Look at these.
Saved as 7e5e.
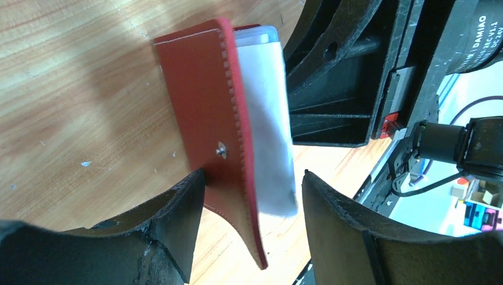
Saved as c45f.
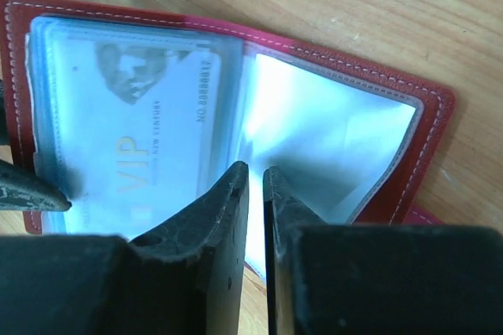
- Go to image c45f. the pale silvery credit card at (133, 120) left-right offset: left by 44 millimetres
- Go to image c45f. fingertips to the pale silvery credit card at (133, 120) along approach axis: 7 millimetres
